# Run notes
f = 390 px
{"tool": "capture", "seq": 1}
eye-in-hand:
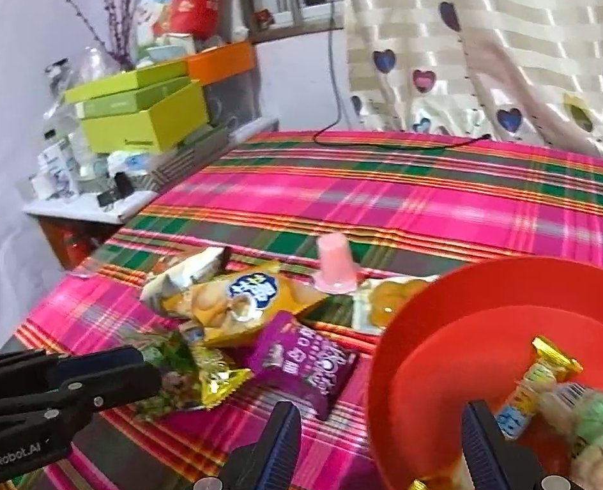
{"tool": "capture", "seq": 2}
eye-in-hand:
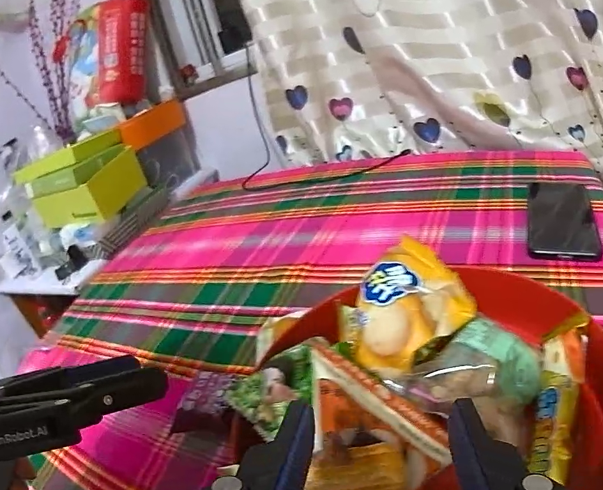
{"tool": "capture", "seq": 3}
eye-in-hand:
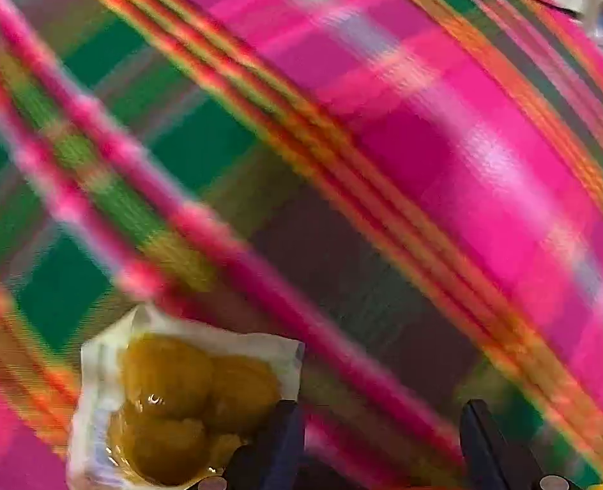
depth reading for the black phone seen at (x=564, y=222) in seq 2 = 33.6 cm.
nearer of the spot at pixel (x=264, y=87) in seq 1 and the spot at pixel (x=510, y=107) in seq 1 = The spot at pixel (x=510, y=107) in seq 1.
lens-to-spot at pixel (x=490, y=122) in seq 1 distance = 64.8 cm.
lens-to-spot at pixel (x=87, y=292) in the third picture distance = 12.5 cm.
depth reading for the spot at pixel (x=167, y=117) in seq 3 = 15.0 cm.
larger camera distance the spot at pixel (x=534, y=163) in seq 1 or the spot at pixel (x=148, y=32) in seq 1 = The spot at pixel (x=148, y=32) in seq 1.
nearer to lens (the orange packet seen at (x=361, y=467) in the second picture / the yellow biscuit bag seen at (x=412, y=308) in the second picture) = The orange packet.
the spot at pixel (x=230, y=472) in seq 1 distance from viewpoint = 8.0 cm.
